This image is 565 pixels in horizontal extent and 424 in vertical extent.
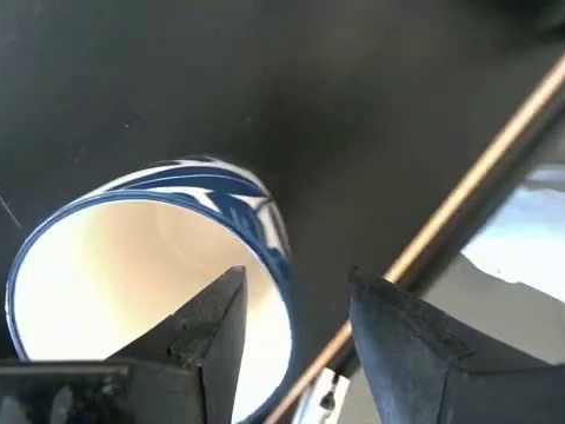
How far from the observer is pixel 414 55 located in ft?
0.637

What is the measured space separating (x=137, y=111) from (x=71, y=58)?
0.040 m

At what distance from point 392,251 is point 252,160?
96mm

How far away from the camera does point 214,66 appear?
7.48 inches

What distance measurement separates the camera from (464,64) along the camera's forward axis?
19.5 centimetres

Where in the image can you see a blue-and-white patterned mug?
[238, 194]

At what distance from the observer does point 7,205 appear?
20.8 cm

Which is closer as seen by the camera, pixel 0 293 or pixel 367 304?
pixel 367 304

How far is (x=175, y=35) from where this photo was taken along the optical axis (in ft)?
0.603

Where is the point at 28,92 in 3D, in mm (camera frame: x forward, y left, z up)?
(191, 132, 62)

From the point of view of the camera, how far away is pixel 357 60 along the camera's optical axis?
0.195 meters

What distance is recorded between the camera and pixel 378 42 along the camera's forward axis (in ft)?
0.633

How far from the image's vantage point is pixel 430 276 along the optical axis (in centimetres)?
21.6

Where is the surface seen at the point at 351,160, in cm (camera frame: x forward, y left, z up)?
(21.0, -3.7, 2.8)

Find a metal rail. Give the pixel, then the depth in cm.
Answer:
[496, 154], 20.6 cm

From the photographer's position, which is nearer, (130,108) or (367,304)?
(367,304)

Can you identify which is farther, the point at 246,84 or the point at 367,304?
the point at 246,84

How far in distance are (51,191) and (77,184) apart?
0.053 ft
